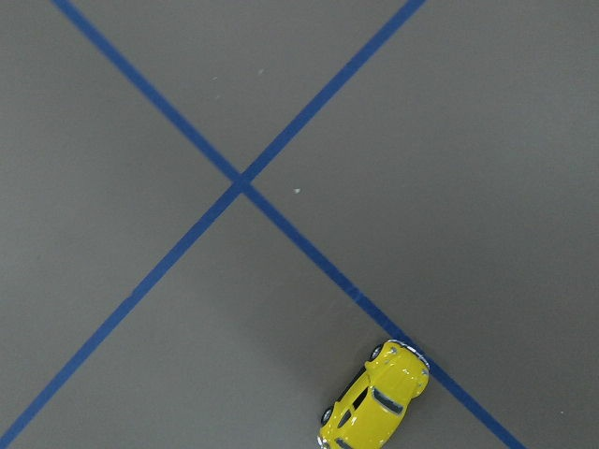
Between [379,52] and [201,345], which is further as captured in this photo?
[201,345]

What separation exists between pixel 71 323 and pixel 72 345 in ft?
0.066

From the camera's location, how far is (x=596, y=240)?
0.363 metres

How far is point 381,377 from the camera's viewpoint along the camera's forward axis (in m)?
0.351

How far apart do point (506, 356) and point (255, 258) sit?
23.4cm

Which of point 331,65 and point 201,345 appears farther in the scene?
point 201,345

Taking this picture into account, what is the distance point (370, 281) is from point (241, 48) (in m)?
0.218

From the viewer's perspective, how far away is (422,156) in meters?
0.356

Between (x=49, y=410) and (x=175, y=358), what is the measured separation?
0.123 metres

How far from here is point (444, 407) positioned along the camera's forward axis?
381 mm

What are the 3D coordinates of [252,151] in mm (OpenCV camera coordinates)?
(-39, -62, 356)

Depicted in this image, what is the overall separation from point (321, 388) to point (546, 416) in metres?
0.200

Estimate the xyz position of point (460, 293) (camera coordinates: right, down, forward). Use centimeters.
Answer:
(13.7, 5.7, 37.0)

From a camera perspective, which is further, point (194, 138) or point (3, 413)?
point (3, 413)

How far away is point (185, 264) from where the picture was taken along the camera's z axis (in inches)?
14.51

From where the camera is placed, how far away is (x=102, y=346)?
1.238ft

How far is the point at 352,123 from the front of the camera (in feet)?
1.160

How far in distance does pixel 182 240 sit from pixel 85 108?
13.3 cm

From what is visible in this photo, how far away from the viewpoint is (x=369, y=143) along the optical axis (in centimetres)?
35.5

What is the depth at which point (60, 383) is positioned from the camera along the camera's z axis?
0.380m

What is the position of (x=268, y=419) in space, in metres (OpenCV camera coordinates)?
(-0.028, 0.171, 0.384)
